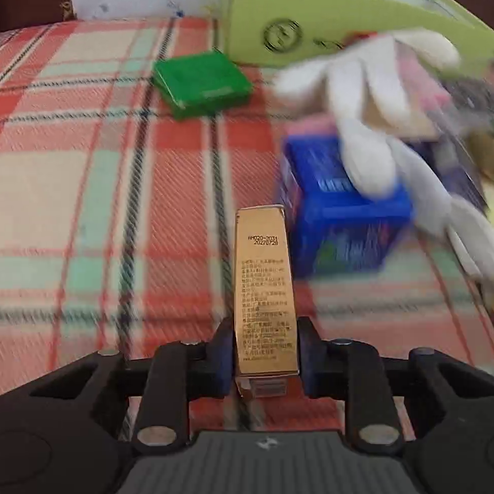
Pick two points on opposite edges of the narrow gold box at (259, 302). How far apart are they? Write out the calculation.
Real span ≈ 2.1 cm
Opposite edges: (233, 303), (294, 301)
Apparent span = √((294 - 233)² + (303 - 301)²) = 61 px
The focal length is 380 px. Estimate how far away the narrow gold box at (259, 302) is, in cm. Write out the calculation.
Depth = focal length · real span / apparent span = 380 · 2.1 / 61 = 13.1 cm
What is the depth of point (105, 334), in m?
0.155
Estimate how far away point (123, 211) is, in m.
0.202
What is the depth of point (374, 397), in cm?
7.3
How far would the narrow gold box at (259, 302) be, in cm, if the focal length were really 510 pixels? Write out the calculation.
Depth = focal length · real span / apparent span = 510 · 2.1 / 61 = 17.6 cm
